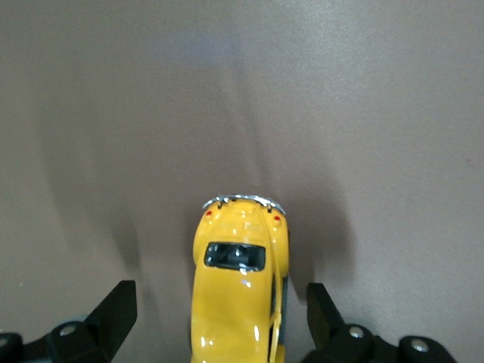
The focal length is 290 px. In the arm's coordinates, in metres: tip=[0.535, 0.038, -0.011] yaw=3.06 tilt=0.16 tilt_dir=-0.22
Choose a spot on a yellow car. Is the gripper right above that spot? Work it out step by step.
Yellow car: pixel (240, 243)
Where the gripper would land: (224, 289)
Offset right in the picture ≈ 0.016 m
Offset up in the picture ≈ 0.037 m
Picture right, in the arm's axes = (cos(yaw), sin(yaw)) = (cos(3.06), sin(3.06)) = (-0.997, 0.082)
Picture up, in the arm's axes = (-sin(yaw), cos(yaw)) = (-0.082, -0.997)
Move = offset right × picture right + offset up × picture up = 0.016 × (-0.997, 0.082) + 0.037 × (-0.082, -0.997) = (-0.019, -0.036) m
New position = tip + move = (0.535, 0.038) + (-0.019, -0.036) = (0.516, 0.002) m
Length of the move = √((-0.019)² + (-0.036)²) = 0.041 m
Lined up (within 0.02 m)? 0.041 ≥ 0.02, so no
